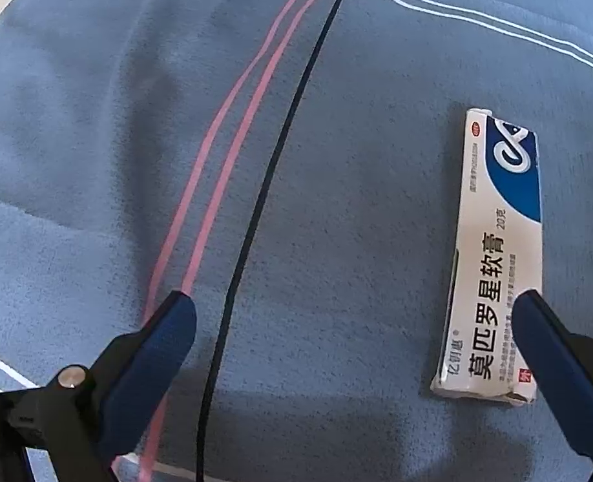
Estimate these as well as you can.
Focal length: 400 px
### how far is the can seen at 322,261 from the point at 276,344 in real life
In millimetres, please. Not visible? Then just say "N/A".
N/A

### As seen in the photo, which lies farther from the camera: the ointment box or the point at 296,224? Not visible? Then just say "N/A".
the point at 296,224

